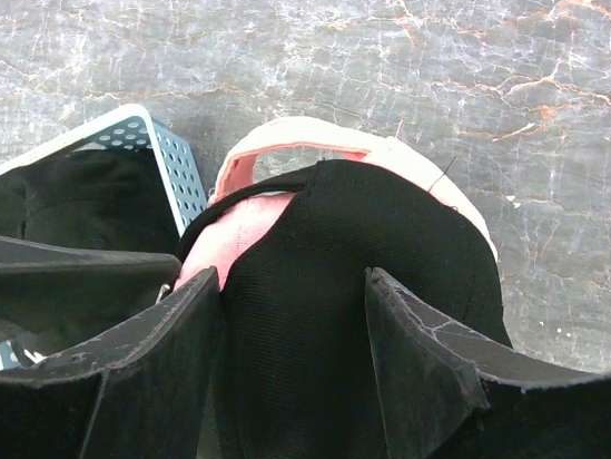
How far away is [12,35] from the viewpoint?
1.586 feet

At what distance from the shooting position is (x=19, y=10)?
0.48 metres

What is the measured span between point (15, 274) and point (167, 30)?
38.1 centimetres

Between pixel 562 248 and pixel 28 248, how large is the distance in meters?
0.36

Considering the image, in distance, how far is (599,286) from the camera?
337mm

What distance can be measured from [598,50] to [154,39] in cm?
39.9

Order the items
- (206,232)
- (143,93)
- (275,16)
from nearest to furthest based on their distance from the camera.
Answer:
(206,232) → (275,16) → (143,93)

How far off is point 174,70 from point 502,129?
0.31 metres

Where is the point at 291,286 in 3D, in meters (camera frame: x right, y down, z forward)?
(-0.005, 0.019, 0.143)

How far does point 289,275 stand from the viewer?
0.474 ft

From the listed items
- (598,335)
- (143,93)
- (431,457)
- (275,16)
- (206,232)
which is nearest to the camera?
(431,457)

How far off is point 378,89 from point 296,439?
31.8 centimetres

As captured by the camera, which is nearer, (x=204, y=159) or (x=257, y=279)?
(x=257, y=279)

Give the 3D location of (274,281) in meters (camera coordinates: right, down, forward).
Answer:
(-0.010, 0.017, 0.144)

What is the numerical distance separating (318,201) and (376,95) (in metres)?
0.26

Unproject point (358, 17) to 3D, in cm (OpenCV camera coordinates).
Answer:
(4.8, -18.9, 38.9)

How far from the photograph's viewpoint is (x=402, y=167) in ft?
0.58

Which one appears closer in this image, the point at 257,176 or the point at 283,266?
the point at 283,266

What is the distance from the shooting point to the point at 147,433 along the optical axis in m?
0.08

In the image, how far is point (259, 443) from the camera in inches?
5.42

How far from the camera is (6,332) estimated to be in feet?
0.49

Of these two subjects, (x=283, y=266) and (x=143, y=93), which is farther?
(x=143, y=93)

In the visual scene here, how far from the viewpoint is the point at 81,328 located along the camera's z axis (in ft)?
0.55
